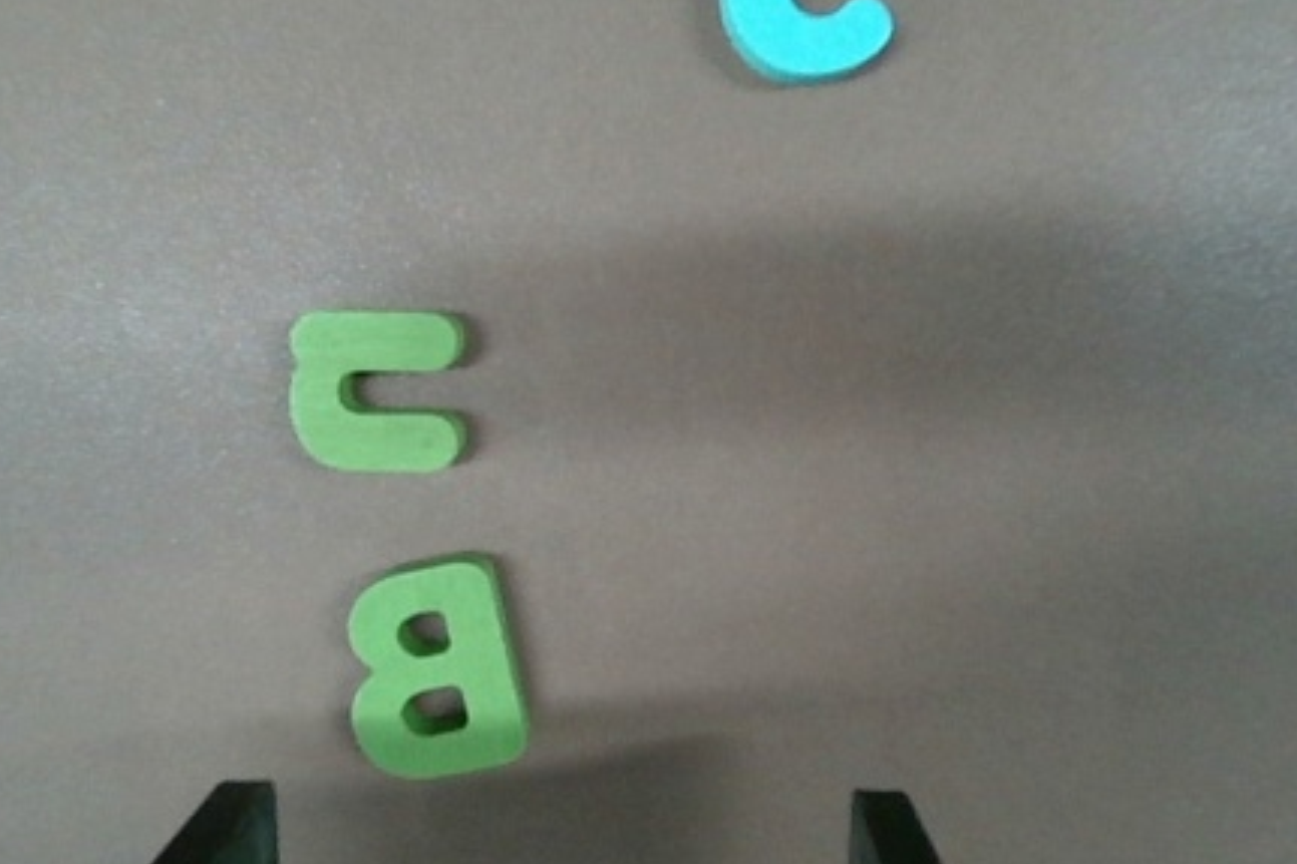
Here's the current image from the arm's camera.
**In standard image coordinates, is the x value of the small green letter at pixel column 440, row 705 less than half the image width?
Options: yes | no**
yes

**Were the wrist camera rolled upside down about its lens axis, would the teal C-shaped letter at pixel column 795, row 46 show up to the left or right of the small green letter at pixel column 440, row 705?
Options: right | left**
left

**When handing tools across in bottom-to-top image order, which of the small green letter at pixel column 440, row 705 or the teal C-shaped letter at pixel column 795, row 46 passes over first?
Options: the small green letter | the teal C-shaped letter**
the small green letter

